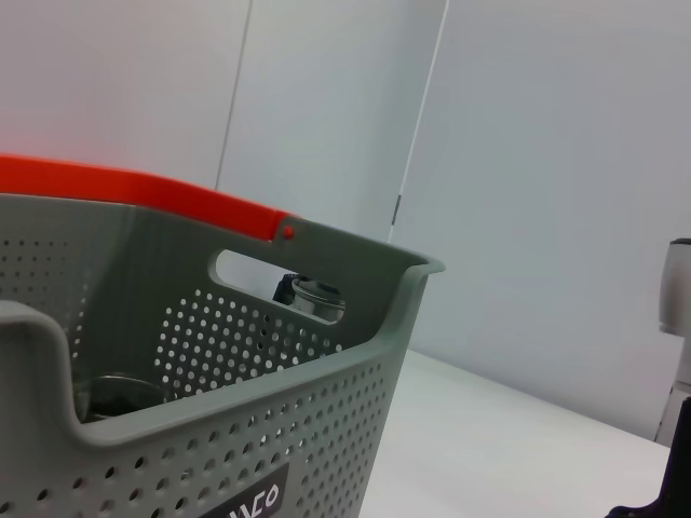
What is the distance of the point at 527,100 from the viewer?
0.856 meters

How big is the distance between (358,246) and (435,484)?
22.8 cm

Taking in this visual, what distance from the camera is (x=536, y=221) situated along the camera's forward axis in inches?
33.89

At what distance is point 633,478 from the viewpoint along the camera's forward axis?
0.645m

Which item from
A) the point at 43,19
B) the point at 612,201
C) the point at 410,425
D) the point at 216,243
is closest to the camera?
the point at 43,19

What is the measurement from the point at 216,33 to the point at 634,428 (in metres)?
0.679

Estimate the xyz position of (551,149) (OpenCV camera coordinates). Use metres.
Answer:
(0.272, -0.146, 0.848)

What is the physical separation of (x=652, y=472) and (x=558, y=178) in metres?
0.366

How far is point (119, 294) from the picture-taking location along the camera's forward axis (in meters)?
0.482

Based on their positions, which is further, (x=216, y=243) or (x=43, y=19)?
(x=216, y=243)

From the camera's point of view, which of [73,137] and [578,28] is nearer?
[73,137]

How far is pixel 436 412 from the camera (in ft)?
2.280

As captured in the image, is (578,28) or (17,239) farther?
(578,28)

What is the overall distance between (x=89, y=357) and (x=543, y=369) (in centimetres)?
60.0

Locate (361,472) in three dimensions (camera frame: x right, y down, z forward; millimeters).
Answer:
(12, 113, 355)

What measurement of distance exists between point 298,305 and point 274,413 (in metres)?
0.374

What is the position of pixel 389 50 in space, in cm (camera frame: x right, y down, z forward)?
(6.1, -25.7, 79.7)

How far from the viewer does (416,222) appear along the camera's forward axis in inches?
36.37

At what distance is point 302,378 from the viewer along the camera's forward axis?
0.790 ft

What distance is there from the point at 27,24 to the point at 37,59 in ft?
0.070

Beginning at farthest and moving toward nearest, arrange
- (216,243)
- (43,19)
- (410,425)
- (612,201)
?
(612,201) > (410,425) > (216,243) > (43,19)

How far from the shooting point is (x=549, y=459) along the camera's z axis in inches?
25.34

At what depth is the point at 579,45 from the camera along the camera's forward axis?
827mm
